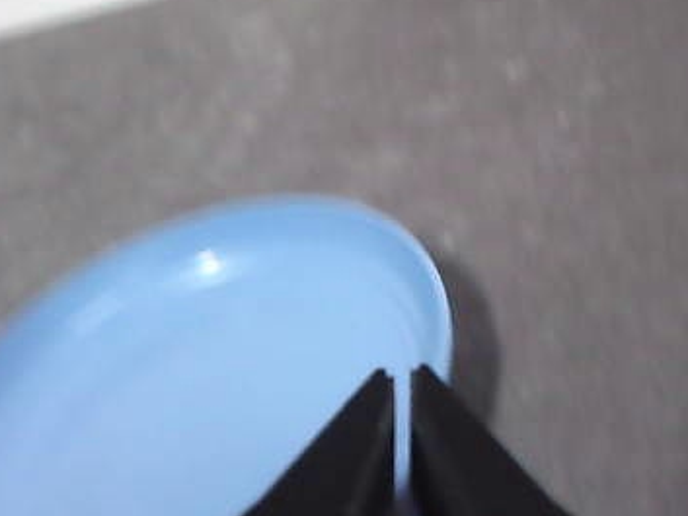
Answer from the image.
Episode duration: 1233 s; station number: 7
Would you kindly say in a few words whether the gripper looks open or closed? Nearly closed, with a narrow gap
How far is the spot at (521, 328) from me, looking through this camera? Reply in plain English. Somewhere near 0.306 m.
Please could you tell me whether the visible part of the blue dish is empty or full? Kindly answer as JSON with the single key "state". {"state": "empty"}
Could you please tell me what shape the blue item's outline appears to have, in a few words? Rounded, like an oval
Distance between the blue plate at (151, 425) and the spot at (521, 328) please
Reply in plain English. Close to 0.136 m.
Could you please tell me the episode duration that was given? The episode duration given is 1233 s.
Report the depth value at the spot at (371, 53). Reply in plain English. It's roughly 0.521 m from the lens.
